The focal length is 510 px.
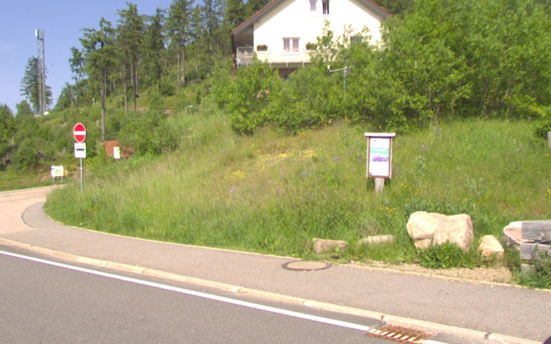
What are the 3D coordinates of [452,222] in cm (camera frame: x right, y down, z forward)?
(278, 77, 823)

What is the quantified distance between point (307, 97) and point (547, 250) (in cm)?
1596

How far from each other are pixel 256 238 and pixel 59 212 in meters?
9.43

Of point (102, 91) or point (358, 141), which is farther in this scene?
point (102, 91)

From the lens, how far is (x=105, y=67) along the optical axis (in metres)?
73.1

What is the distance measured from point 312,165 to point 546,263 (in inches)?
316

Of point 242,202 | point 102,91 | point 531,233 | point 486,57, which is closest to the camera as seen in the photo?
point 531,233

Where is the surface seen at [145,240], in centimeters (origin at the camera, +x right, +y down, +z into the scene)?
(-284, 146, 1096)

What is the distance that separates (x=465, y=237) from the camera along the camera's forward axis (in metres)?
7.73

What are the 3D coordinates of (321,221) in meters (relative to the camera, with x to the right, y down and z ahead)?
(0.83, 0.88, 9.34)

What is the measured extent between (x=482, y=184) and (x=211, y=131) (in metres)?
17.2

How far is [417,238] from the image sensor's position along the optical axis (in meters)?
8.05

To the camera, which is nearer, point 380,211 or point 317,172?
point 380,211

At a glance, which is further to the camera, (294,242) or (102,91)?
(102,91)

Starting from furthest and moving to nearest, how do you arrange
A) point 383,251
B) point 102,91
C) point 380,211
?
point 102,91
point 380,211
point 383,251

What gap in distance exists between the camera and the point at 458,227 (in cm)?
804

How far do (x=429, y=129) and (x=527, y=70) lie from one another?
142 inches

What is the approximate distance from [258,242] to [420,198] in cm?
346

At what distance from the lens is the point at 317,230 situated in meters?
9.25

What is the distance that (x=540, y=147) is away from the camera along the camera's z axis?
12195mm

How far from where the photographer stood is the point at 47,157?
223 feet

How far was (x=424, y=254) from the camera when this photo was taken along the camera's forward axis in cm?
779

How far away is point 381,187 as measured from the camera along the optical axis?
11.3m
